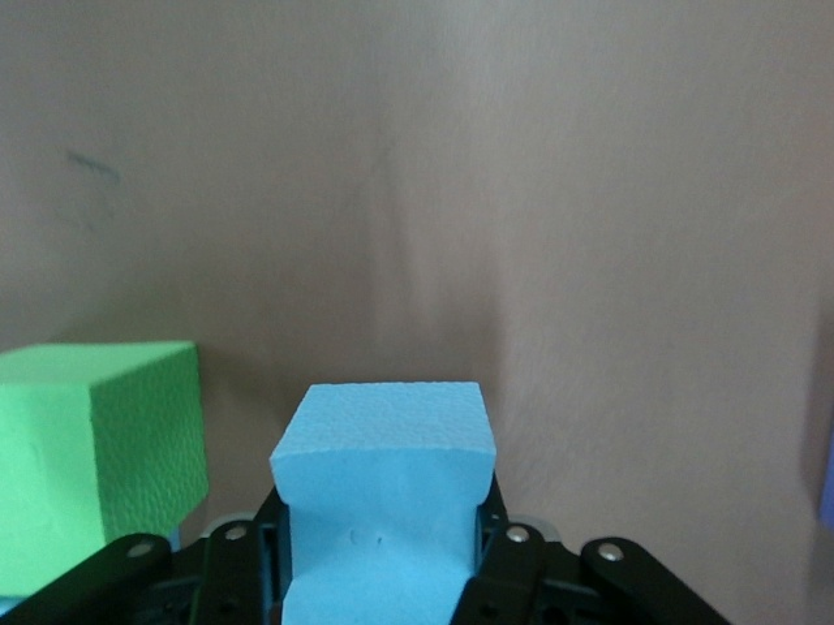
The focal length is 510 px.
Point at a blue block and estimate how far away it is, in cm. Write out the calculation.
Pixel: (383, 468)
Endpoints: (287, 503), (480, 503)
Apparent size = 480 - 287 = 193 px
True size ≈ 5.0 cm
Distance from the camera = focal length × true size / apparent size = 510 × 5.0 / 193 = 13.2 cm
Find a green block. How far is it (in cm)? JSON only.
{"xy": [102, 452], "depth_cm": 13.4}
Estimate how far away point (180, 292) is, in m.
0.185
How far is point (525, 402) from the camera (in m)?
0.188
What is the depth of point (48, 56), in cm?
17.5
